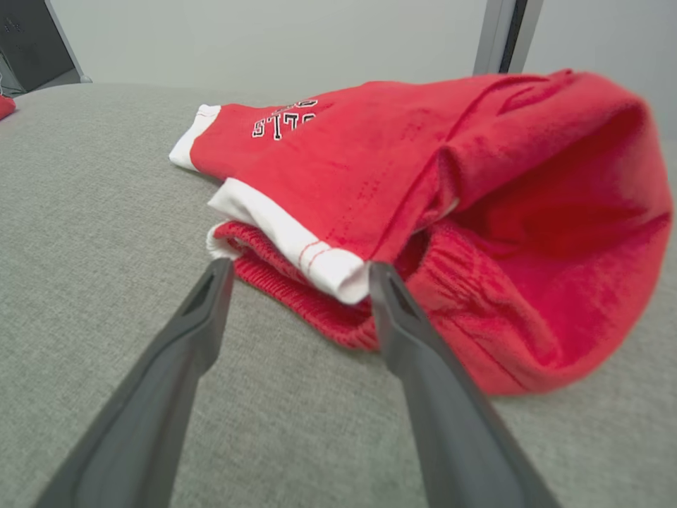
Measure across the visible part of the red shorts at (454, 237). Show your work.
Actual size ≈ 16.2 cm
Opposite edges: (210, 253), (671, 224)
Size in pixels = √((671 − 210)² + (253 − 224)²) = 462 px
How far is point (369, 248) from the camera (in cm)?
10.3
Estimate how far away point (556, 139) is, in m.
0.08
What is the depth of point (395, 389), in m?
0.11
